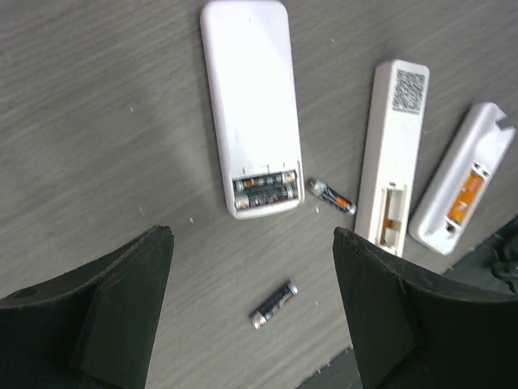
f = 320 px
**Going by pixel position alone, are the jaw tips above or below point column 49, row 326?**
Above

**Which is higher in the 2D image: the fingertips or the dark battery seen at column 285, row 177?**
The dark battery seen at column 285, row 177

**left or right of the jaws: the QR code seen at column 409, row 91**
Right

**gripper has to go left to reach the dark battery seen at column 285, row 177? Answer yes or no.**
No

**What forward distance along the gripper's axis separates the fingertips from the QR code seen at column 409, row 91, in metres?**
0.121 metres

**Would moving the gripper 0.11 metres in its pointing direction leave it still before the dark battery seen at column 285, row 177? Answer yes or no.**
No

